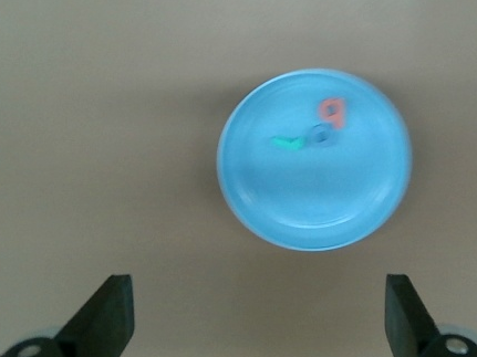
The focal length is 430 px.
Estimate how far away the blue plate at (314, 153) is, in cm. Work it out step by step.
Real size ≈ 20.2 cm
Opposite edges: (217, 160), (411, 160)
Size in the image = 411 - 217 = 194 px
Distance = focal length · real size / size in the image = 430 · 20.2 / 194 = 44.8 cm
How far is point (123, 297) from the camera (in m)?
0.141
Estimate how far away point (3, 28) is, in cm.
44.8
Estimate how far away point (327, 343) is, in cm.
51.9
